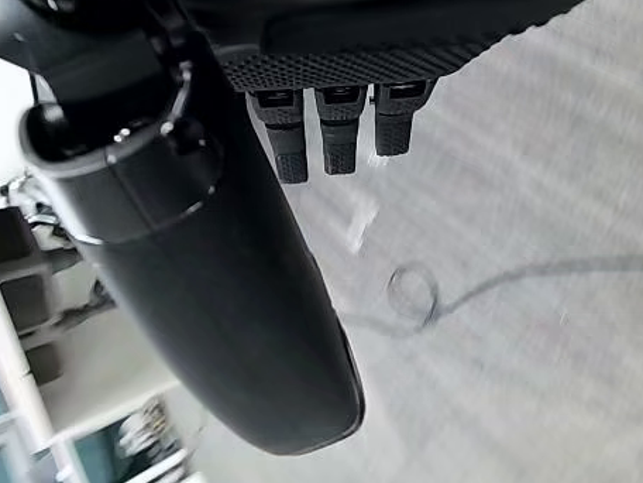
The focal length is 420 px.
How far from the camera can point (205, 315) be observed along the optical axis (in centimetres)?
6.7

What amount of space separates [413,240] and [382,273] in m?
0.115

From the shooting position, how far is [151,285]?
63mm

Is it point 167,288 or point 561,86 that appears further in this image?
point 561,86

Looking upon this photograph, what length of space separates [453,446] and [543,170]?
565 millimetres

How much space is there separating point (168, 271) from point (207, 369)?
0.072 ft

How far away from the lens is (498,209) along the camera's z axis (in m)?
0.693

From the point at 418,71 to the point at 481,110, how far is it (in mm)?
669

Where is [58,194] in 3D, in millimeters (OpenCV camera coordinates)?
(-35, -6, 55)

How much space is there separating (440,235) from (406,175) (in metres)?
0.128

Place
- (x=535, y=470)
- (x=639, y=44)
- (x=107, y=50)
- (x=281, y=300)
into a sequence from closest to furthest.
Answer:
(x=107, y=50), (x=281, y=300), (x=639, y=44), (x=535, y=470)

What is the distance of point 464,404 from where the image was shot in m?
0.822

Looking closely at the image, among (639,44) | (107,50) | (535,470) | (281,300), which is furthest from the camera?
(535,470)

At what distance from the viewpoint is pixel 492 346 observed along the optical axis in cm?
74.9

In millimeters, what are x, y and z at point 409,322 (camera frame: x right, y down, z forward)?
(179, 165, 881)

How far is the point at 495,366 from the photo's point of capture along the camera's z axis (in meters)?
0.752

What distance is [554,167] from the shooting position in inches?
24.62

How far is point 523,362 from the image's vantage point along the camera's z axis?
71.2 cm

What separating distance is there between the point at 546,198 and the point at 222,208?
2.217 ft

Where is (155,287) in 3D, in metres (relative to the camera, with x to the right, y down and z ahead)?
(-0.025, 0.007, 0.063)

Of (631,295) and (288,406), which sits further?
(631,295)

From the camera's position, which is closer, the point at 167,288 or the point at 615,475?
the point at 167,288

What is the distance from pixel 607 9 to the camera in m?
0.553
